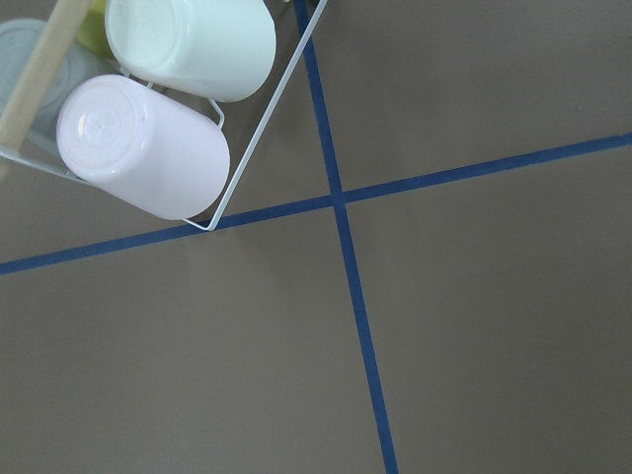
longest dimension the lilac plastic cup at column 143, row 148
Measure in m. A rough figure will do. 0.10
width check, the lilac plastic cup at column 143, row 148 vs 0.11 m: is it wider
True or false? false
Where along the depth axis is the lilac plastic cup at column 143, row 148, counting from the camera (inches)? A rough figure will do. 9
